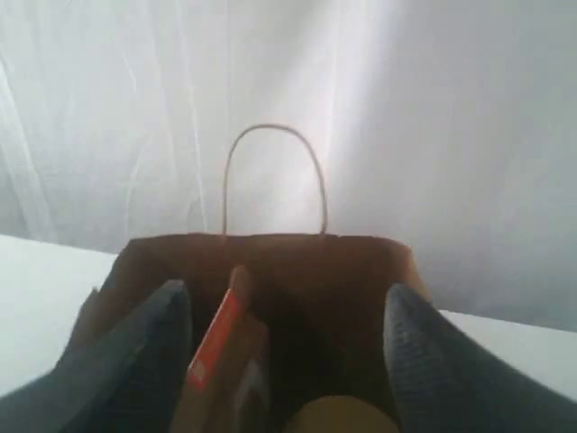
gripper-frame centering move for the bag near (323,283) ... right by 1.2 inches, down by 4.7 inches
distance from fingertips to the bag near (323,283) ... 9.5 inches
